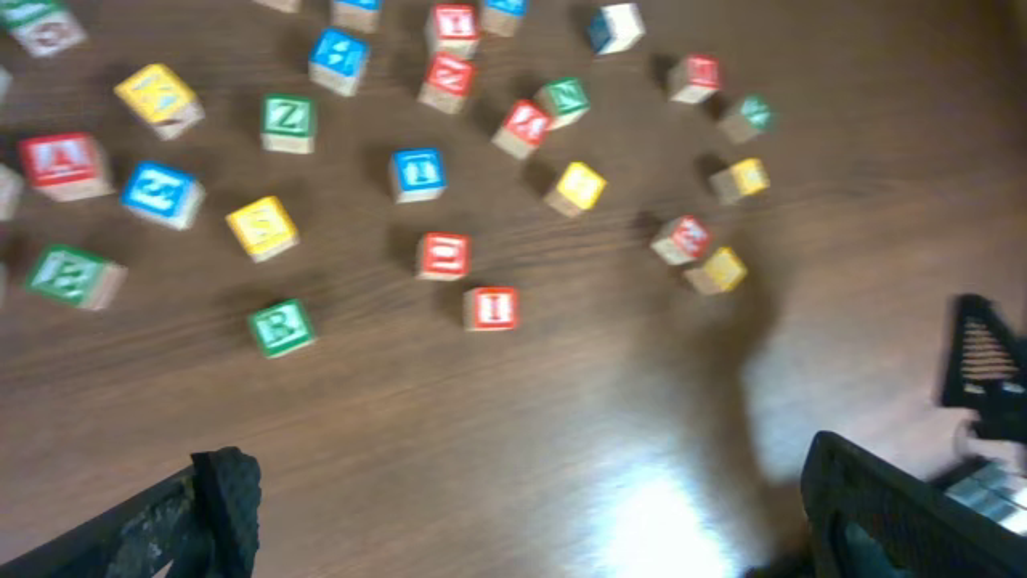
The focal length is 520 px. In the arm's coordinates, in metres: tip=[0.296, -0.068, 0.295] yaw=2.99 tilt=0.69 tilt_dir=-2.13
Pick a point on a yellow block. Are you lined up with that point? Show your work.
Yellow block: at (154, 90)
Where the gripper would land if lowered vertically: (380, 401)
Offset right in the image ≈ -0.157 m
Offset up in the image ≈ 0.198 m
Image right, in the arm's axes = (cos(yaw), sin(yaw)) = (cos(2.99), sin(2.99)) = (-0.989, 0.151)
Image up, in the arm's axes = (-sin(yaw), cos(yaw)) = (-0.151, -0.989)
Move = offset right × image right + offset up × image up = -0.157 × (-0.989, 0.151) + 0.198 × (-0.151, -0.989) = (0.125, -0.220) m
Goal = tip + move = (0.296, -0.068) + (0.125, -0.220) = (0.421, -0.288) m
Length of the move = √(0.125² + (-0.220)²) = 0.253 m
Lined up (within 0.02 m)? 0.253 ≥ 0.02, so no
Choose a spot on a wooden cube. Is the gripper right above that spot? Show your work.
Wooden cube: at (61, 158)
Where the gripper would land if lowered vertically: (380, 401)
Offset right in the image ≈ -0.199 m
Offset up in the image ≈ 0.146 m
Image right, in the arm's axes = (cos(yaw), sin(yaw)) = (cos(2.99), sin(2.99)) = (-0.989, 0.151)
Image up, in the arm's axes = (-sin(yaw), cos(yaw)) = (-0.151, -0.989)
Move = offset right × image right + offset up × image up = -0.199 × (-0.989, 0.151) + 0.146 × (-0.151, -0.989) = (0.175, -0.174) m
Goal = tip + move = (0.296, -0.068) + (0.175, -0.174) = (0.471, -0.242) m
Length of the move = √(0.175² + (-0.174)²) = 0.247 m
Lined up (within 0.02 m)? 0.247 ≥ 0.02, so no
